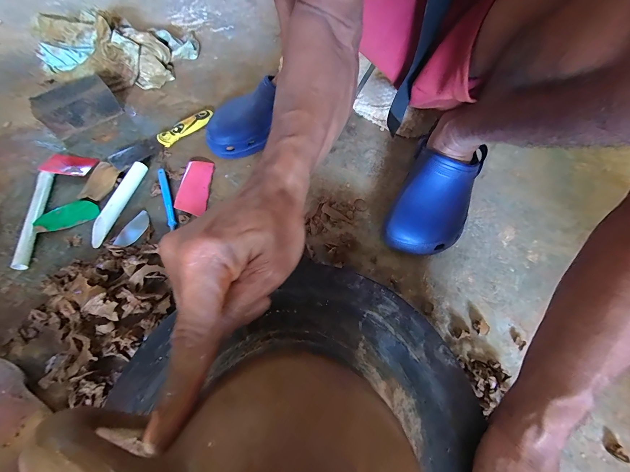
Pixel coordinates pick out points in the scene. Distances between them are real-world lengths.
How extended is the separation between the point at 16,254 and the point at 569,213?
84.3cm

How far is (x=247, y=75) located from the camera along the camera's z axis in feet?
1.905

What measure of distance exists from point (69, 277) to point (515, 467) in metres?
0.525

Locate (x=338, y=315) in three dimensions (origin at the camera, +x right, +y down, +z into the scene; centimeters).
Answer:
(2.4, 8.2, 28.0)

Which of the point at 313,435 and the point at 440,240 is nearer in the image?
the point at 313,435

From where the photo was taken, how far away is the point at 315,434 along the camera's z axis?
0.107 m

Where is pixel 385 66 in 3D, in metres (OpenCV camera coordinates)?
(0.098, -0.234, 0.377)

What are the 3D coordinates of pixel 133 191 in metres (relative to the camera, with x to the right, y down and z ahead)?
(-0.292, -0.072, 0.439)

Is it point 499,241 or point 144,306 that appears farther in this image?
point 499,241

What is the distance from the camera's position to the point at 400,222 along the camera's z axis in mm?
387

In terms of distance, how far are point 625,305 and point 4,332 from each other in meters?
0.648

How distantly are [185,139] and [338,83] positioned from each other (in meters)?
0.340

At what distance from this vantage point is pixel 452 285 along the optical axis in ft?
1.300

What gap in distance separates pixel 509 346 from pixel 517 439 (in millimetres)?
175

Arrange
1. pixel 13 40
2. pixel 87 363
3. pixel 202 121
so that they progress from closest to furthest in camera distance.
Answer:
pixel 87 363 → pixel 202 121 → pixel 13 40

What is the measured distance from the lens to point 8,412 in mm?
240

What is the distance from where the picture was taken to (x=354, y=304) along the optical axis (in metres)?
0.287

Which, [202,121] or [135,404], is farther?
[202,121]

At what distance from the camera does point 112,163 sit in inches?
17.73

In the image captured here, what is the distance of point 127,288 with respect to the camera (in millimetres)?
356

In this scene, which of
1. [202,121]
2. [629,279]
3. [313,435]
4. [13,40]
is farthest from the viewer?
[13,40]

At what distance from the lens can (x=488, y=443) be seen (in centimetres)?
22.5

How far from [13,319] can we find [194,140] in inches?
14.07
